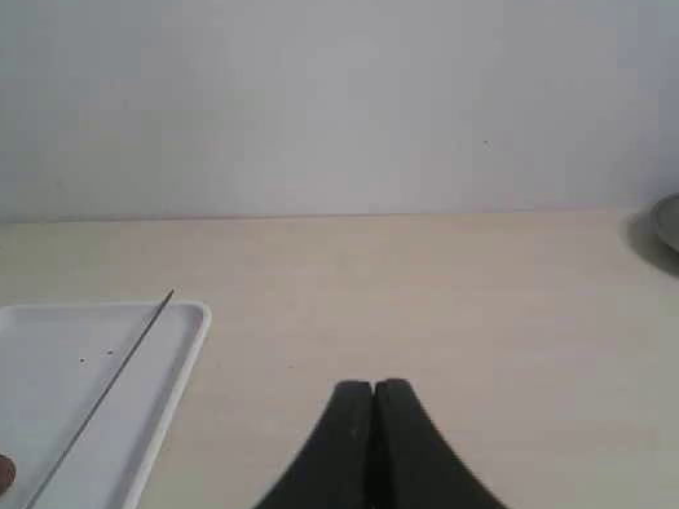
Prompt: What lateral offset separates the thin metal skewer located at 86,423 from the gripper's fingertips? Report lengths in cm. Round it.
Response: 18 cm to the left

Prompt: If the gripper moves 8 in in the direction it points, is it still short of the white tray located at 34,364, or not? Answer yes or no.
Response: yes

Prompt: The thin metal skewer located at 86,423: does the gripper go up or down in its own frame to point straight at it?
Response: down

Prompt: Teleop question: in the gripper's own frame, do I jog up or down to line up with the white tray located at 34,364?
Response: down

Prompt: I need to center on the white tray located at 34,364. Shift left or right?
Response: left

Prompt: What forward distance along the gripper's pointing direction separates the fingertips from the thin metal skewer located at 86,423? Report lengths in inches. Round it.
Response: 10 in

